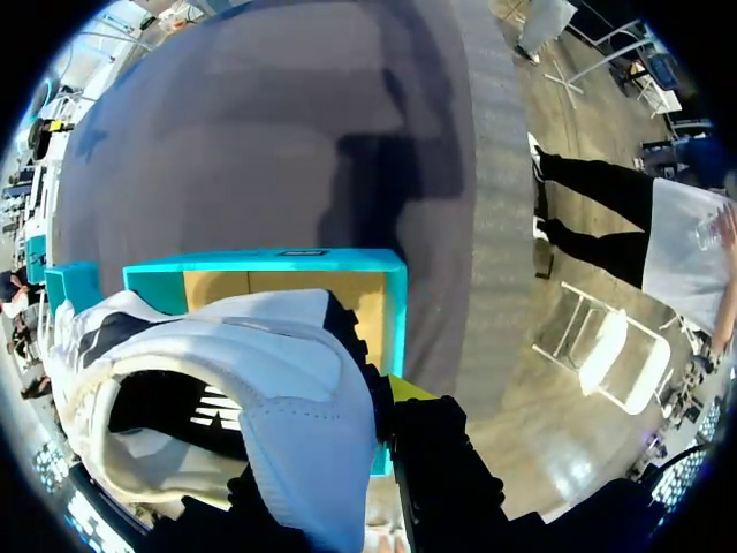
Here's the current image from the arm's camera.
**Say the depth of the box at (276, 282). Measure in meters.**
0.346 meters.

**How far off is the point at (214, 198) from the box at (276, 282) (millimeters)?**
178 millimeters.

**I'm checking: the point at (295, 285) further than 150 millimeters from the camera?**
Yes.

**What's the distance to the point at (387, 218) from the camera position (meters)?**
0.330 meters.

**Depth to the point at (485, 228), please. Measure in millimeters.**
332 millimeters.

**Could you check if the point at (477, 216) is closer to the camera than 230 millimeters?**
No.

